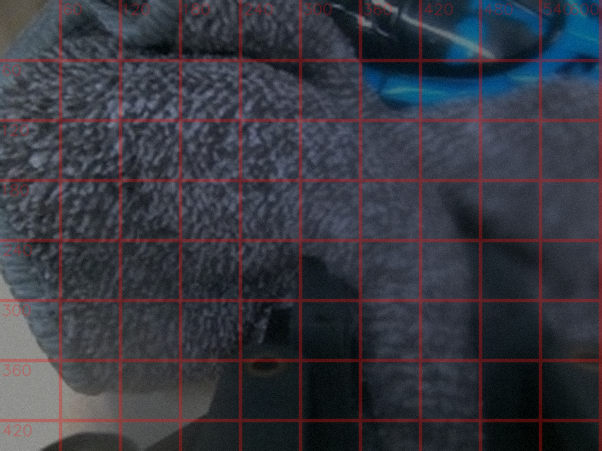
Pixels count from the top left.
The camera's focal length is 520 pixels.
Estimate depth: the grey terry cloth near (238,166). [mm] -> ~83 millimetres
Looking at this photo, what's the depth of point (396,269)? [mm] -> ~74 millimetres
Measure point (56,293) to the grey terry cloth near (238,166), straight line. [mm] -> ~37 millimetres
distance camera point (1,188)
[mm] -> ~82 millimetres
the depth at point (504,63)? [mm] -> ~106 millimetres
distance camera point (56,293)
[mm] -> ~88 millimetres
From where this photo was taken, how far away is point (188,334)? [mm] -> ~94 millimetres
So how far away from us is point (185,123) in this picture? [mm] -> ~82 millimetres
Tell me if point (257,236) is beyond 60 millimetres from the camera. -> Yes
